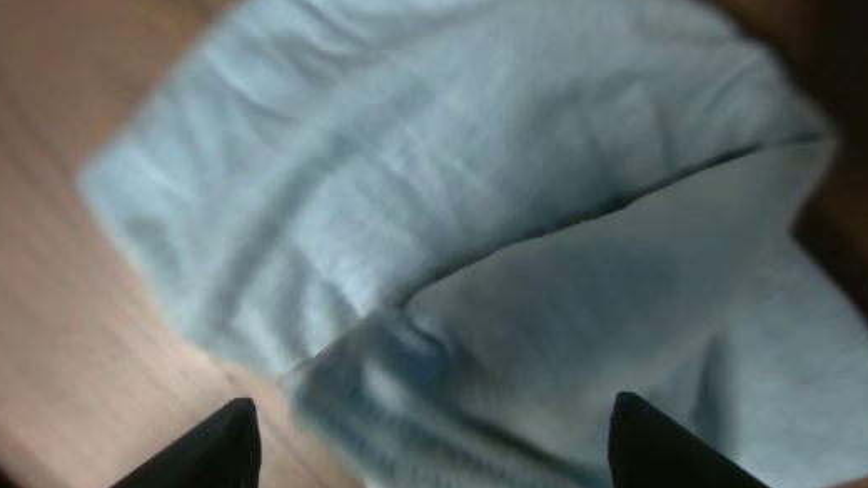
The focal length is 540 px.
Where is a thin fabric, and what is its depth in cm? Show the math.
Pixel: (448, 191)
Edge pixels: (349, 463), (763, 49)
Apparent size = √((763 − 349)² + (463 − 49)²) = 585 px
Real size ≈ 17.7 cm
Distance = focal length × real size ÷ apparent size = 540 × 17.7 ÷ 585 = 16.3 cm
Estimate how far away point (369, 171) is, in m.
0.176
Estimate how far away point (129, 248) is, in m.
0.195
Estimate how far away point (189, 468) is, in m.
0.070
